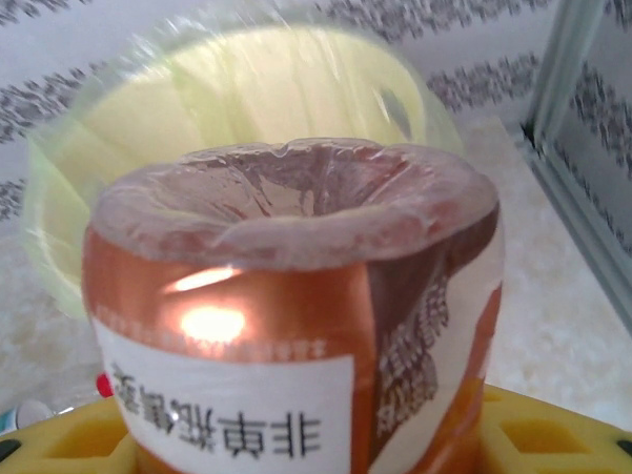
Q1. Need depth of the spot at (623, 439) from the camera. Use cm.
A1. approx. 6.3cm

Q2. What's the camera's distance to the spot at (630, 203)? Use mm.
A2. approx. 500mm

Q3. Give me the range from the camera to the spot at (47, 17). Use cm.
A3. approx. 44.8cm

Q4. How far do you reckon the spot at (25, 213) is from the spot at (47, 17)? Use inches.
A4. approx. 12.1in

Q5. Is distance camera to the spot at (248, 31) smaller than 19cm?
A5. no

